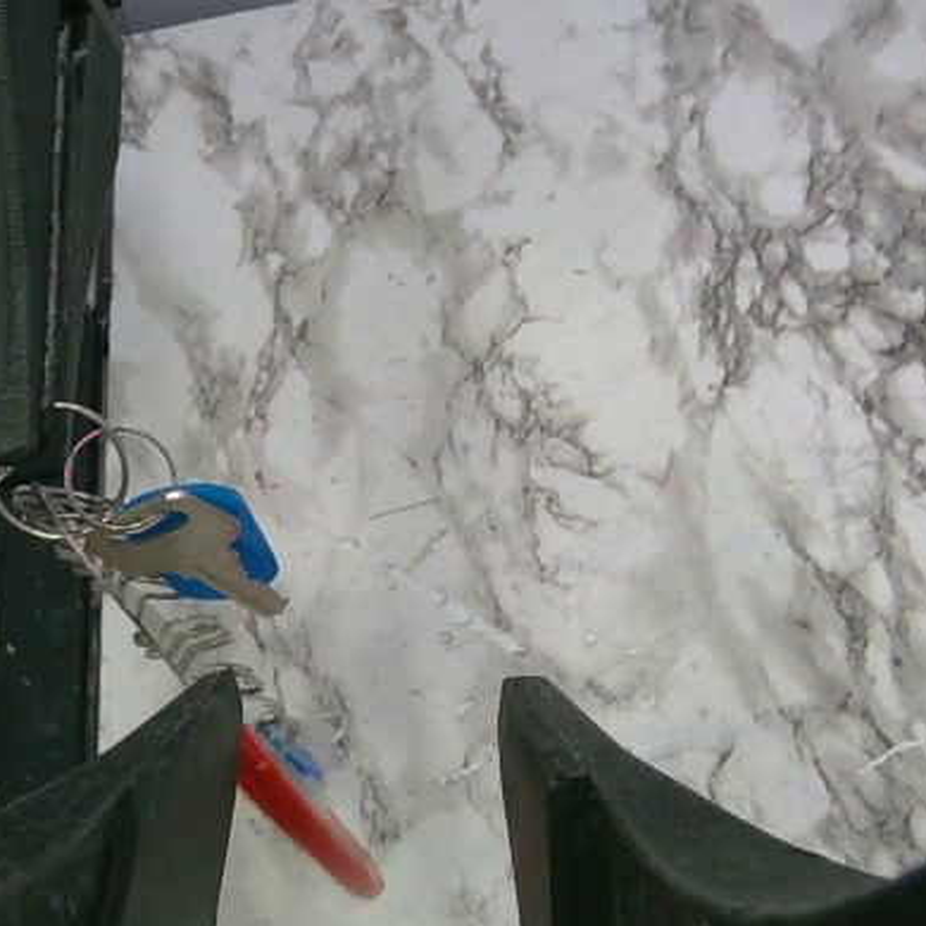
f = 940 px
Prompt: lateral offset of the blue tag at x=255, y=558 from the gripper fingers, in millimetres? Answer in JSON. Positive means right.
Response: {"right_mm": -21}

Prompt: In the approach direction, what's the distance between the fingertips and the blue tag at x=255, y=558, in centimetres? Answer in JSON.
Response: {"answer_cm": 3.0}

